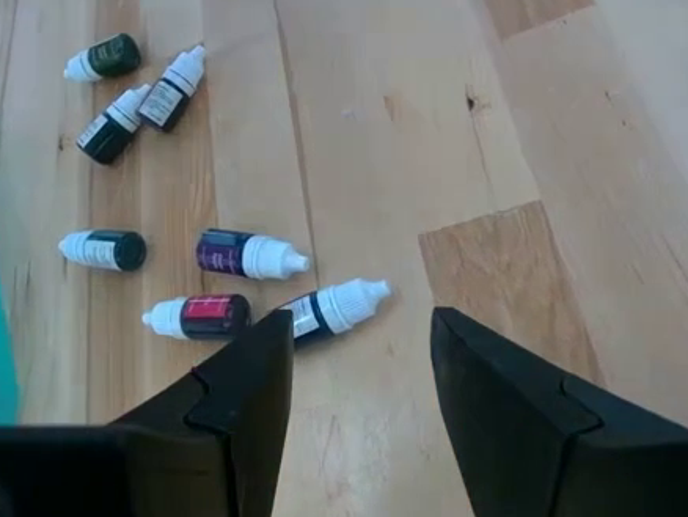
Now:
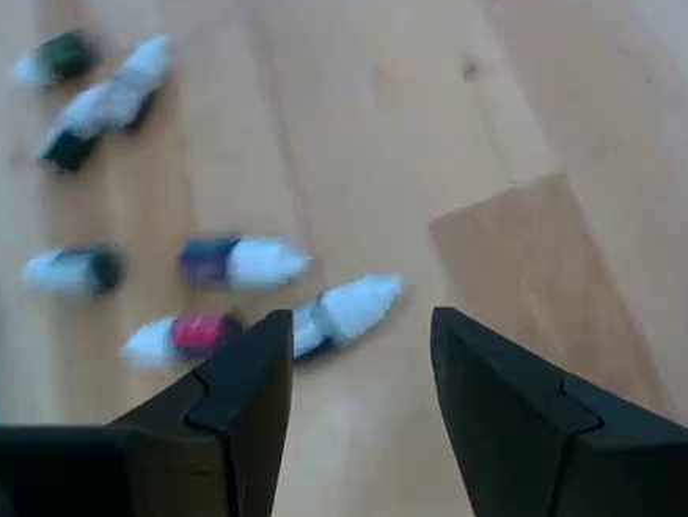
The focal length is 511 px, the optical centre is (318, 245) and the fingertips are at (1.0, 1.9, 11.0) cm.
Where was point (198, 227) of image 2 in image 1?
[217, 219]
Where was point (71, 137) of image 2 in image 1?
[111, 131]
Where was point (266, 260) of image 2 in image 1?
[274, 254]
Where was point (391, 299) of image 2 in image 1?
[379, 299]
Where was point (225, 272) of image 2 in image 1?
[237, 261]
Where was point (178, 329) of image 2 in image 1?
[191, 305]
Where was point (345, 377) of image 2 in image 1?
[335, 366]
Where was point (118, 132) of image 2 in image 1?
[152, 131]
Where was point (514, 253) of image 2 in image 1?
[491, 268]
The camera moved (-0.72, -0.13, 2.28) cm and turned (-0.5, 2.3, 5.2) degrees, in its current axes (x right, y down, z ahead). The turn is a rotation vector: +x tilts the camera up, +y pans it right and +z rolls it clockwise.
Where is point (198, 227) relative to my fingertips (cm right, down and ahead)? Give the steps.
Match in image 1: (217, 219)
Lens distortion: small
With the camera's turn undone = (217, 219) rotated by (0.5, -2.3, -5.2) degrees = (193, 225)
Parallax in x = 193 - 198 = -5 px, too small to triangulate
Depth ≈ 21.3 cm
Right of the camera = (x - centre x) × depth / focal length = (198 - 318) × 21.3 / 511 = -5.0 cm
Down from the camera = (y - centre y) × depth / focal length = (227 - 245) × 21.3 / 511 = -0.8 cm
From the fingertips = (right, down, depth) - fingertips = (-5.0, -0.8, 21.3) - (1.0, 1.9, 11.0) = (-6.0, -2.7, 10.3) cm
Between the fingers? no
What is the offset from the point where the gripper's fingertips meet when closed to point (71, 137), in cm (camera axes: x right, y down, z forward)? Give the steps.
Match in image 1: (111, 131)
Lens distortion: small
With the camera's turn undone = (111, 131) rotated by (0.5, -2.3, -5.2) degrees = (76, 145)
Parallax in y = 145 - 137 = 8 px, too small to triangulate
Depth ≈ 23.7 cm
Right of the camera ≈ -11.6 cm
Down from the camera ≈ -5.1 cm
From the fingertips = (right, down, depth) - fingertips = (-11.6, -5.1, 23.7) - (1.0, 1.9, 11.0) = (-12.6, -7.0, 12.7) cm
Between the fingers? no
